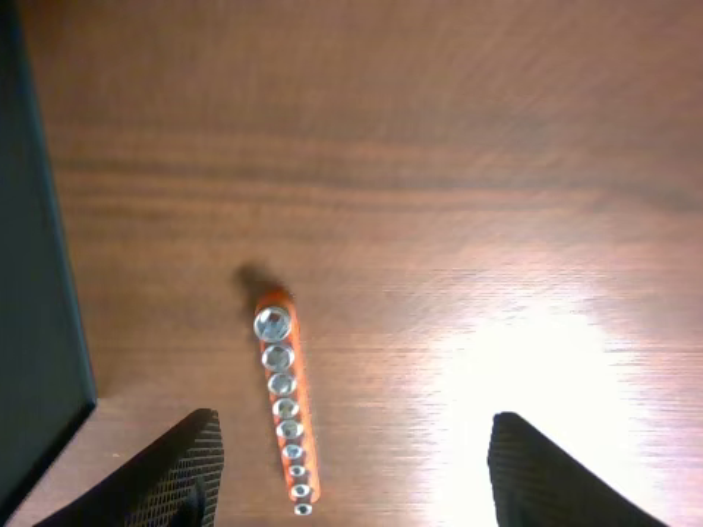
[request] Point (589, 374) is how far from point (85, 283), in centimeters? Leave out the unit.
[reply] 25.4
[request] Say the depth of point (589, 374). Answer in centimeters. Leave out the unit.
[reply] 24.7
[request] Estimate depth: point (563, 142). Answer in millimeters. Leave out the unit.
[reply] 208
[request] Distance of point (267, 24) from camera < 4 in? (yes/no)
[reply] No.
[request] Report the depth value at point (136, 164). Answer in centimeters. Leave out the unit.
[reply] 20.4
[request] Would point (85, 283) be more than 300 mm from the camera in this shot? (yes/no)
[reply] No.
